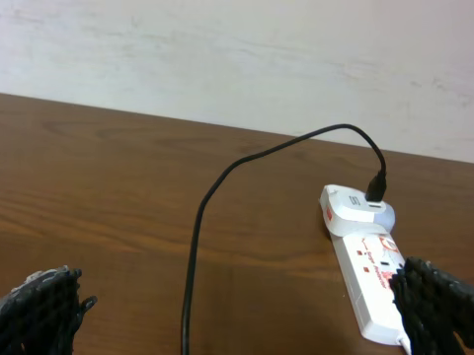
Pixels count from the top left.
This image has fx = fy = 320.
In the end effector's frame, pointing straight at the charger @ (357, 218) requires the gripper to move down.
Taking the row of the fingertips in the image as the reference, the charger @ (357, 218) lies above it.
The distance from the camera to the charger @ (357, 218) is 323 millimeters.
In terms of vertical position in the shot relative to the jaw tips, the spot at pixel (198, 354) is further down.
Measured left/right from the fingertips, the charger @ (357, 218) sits 129 millimeters to the right.
